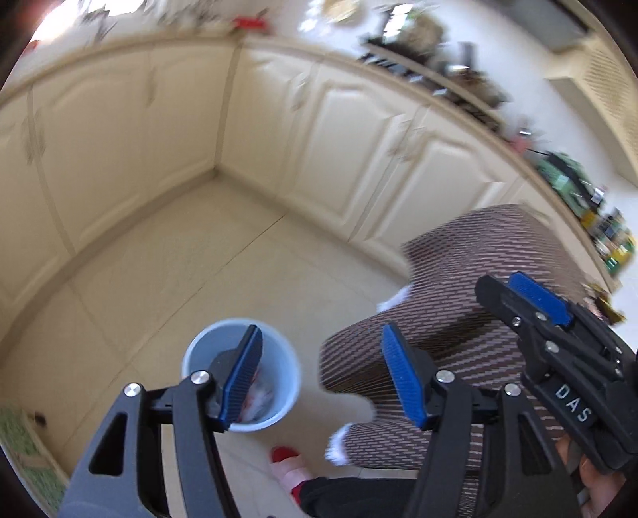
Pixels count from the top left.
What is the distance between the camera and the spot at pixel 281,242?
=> 1085 mm.
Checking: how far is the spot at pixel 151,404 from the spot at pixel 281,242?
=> 1042 mm.
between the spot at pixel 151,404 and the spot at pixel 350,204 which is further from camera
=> The spot at pixel 350,204.
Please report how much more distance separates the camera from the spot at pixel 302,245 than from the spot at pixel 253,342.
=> 1013 mm.
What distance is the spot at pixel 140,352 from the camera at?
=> 588 mm.
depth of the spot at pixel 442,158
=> 702 mm.
